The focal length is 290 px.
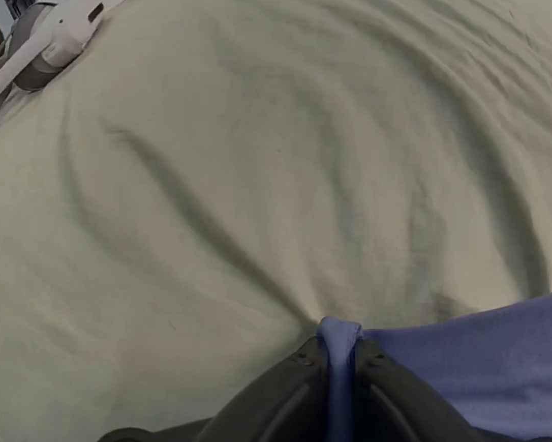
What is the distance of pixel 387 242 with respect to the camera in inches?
4.31

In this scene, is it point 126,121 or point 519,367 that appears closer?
point 519,367

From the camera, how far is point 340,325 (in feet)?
0.329

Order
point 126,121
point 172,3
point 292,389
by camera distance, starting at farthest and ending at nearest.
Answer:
point 172,3, point 126,121, point 292,389

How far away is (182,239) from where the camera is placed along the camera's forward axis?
5.01 inches

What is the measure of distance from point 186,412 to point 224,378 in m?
0.023

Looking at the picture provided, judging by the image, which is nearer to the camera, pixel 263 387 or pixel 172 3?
pixel 263 387

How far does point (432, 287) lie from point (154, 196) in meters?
0.135

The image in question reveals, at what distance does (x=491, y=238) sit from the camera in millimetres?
101

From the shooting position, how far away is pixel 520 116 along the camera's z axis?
126 millimetres

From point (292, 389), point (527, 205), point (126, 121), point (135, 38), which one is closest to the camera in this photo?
point (292, 389)

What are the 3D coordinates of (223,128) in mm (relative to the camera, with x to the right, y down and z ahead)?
(-31, -51, 156)

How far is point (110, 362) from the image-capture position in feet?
0.350

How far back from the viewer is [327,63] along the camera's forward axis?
0.561 ft

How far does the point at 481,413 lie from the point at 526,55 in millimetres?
278

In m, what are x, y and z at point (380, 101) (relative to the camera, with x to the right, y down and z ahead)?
(0.056, -0.069, 0.146)

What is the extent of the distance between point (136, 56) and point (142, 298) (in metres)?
0.237

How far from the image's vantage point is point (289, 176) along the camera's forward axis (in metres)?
0.132

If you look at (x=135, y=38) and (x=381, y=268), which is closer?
(x=381, y=268)

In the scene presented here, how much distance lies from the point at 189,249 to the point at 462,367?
0.123 m

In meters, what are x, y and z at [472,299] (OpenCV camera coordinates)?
(0.076, 0.032, 0.092)

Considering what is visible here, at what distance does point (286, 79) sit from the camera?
0.552ft

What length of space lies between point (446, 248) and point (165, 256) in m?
0.120
